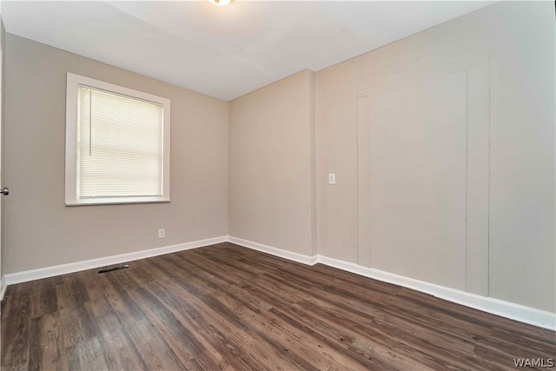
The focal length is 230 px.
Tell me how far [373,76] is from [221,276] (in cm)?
283

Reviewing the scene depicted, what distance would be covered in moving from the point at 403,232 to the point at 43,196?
12.7ft

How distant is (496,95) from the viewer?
1873mm

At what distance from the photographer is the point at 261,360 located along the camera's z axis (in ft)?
4.50

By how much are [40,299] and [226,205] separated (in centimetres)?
258

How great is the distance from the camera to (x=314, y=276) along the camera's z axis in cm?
262

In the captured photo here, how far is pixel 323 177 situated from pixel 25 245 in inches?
134

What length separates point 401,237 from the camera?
239 centimetres

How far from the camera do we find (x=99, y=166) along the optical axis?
114 inches

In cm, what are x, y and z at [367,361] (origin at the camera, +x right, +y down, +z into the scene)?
(53, 104, 137)

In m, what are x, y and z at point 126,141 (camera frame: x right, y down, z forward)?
(-2.07, -0.60, 3.14)

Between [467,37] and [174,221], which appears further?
[174,221]

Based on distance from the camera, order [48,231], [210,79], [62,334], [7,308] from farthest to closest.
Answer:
[210,79] > [48,231] > [7,308] > [62,334]

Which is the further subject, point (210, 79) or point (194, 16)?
point (210, 79)

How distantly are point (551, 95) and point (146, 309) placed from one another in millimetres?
3523

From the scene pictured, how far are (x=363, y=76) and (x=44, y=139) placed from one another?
11.9 feet

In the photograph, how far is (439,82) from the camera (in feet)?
7.04

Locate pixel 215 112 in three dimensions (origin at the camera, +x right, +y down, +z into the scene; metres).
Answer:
(-1.12, -1.30, 4.09)

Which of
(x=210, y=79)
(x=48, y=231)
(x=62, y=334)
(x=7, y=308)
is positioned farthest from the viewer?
(x=210, y=79)

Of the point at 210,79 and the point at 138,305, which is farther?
the point at 210,79

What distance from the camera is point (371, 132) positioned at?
2.60 metres

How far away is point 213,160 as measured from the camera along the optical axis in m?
4.07

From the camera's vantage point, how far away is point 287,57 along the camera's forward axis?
109 inches
